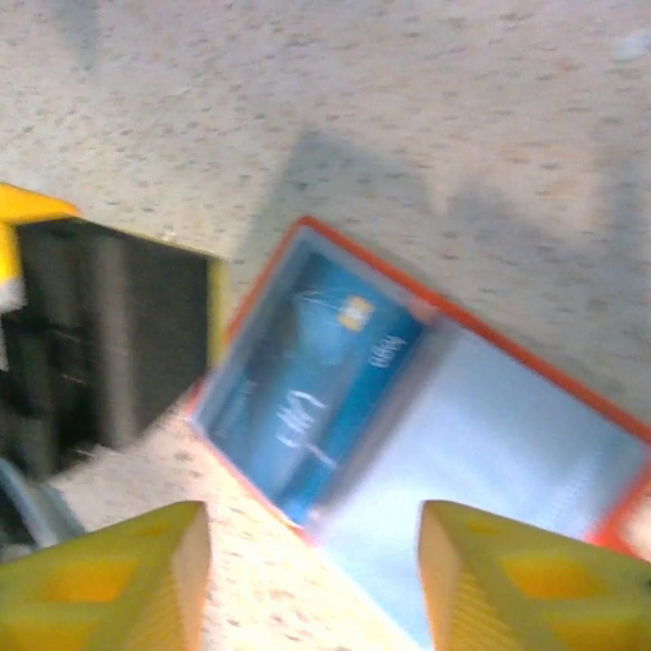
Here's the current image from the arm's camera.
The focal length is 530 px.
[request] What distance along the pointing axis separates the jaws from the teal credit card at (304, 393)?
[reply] The remaining forward travel before the fingers are even with the teal credit card at (304, 393) is 10 cm.
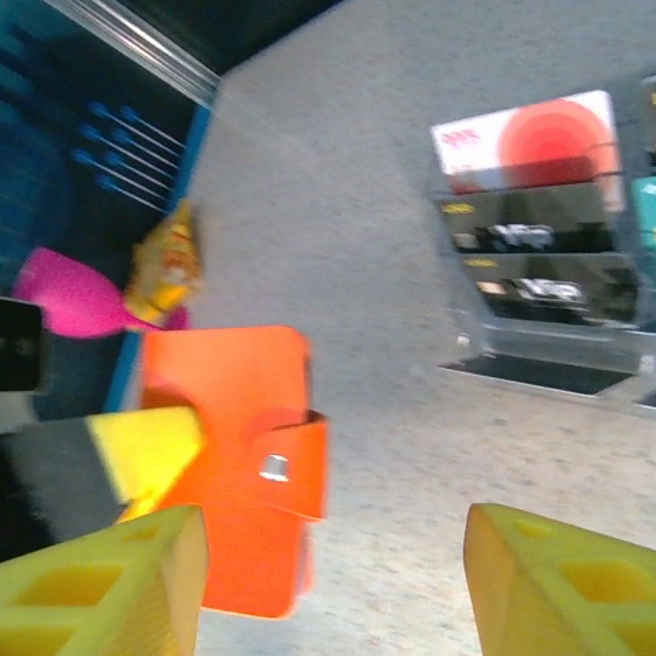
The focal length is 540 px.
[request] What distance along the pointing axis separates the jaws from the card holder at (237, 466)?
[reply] The remaining forward travel before the fingers are even with the card holder at (237, 466) is 9 cm.
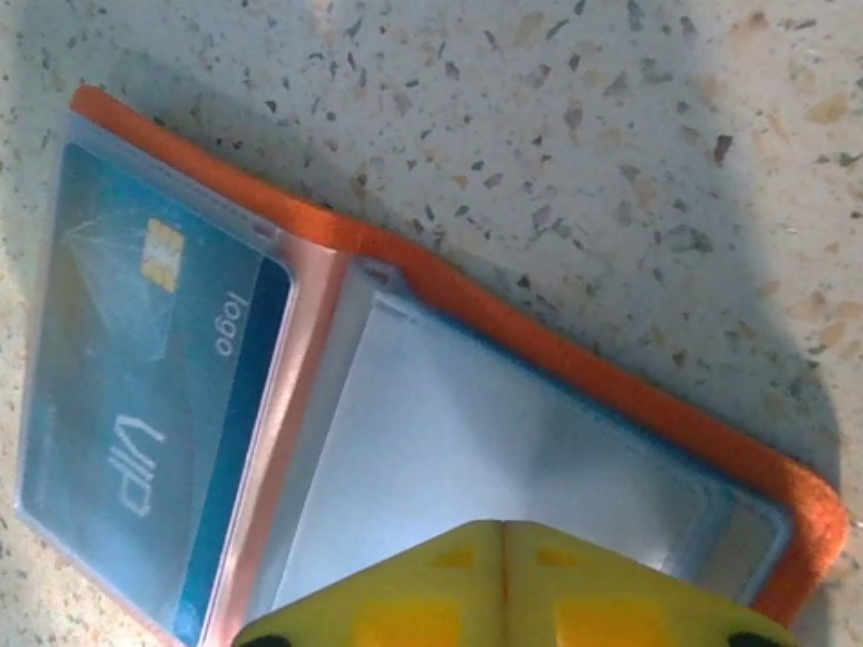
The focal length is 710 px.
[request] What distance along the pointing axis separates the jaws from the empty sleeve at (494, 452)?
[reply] The remaining forward travel before the fingers are even with the empty sleeve at (494, 452) is 1 cm.
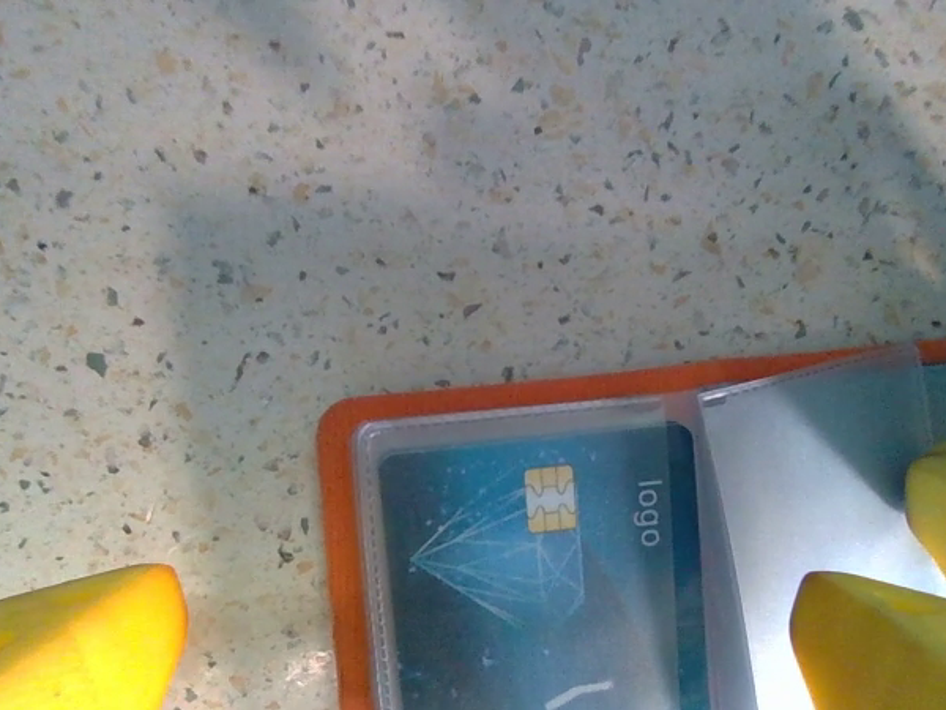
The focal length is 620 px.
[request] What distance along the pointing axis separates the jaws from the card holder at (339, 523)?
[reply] The remaining forward travel before the fingers are even with the card holder at (339, 523) is 2 cm.
